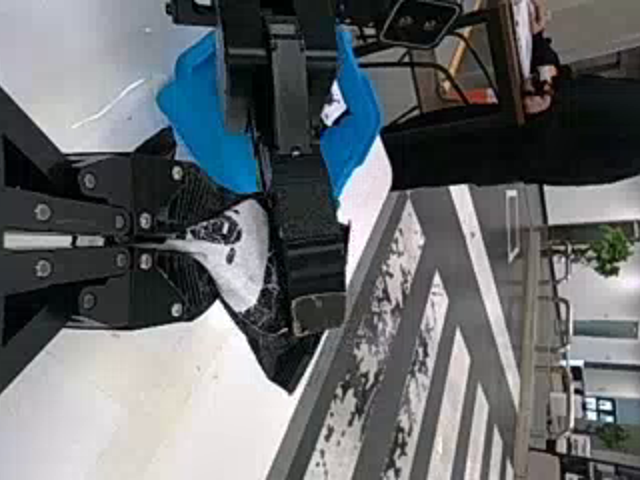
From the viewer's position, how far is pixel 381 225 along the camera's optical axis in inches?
102.08

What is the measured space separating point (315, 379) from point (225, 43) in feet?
6.146

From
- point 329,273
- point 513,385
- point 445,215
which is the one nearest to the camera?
point 329,273

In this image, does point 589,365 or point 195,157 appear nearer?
point 195,157

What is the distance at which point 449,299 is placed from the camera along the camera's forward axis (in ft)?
11.950

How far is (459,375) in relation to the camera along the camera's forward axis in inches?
145.99

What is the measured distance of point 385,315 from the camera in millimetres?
2560

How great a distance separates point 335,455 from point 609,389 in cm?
1009.1

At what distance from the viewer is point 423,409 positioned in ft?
9.745

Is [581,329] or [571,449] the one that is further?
[581,329]

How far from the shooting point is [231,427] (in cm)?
48.0

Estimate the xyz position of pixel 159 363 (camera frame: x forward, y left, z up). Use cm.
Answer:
(41.5, 14.6, -11.3)

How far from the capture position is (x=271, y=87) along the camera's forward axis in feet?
0.684

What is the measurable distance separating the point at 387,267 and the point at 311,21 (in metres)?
2.470

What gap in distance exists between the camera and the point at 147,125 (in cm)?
41.7

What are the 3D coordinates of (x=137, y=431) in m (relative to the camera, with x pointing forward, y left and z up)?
(0.392, 0.156, -0.165)

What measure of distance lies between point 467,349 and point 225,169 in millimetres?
4004

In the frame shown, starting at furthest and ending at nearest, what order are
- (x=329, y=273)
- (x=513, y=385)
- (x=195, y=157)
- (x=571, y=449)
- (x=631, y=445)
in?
1. (x=631, y=445)
2. (x=571, y=449)
3. (x=513, y=385)
4. (x=195, y=157)
5. (x=329, y=273)

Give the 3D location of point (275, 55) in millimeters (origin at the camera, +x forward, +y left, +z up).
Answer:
(202, 20, 85)

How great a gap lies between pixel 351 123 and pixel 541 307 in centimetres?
814.5

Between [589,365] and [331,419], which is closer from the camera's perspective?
[331,419]

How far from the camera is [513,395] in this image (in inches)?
229.27

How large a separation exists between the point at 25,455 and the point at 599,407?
460.67 inches
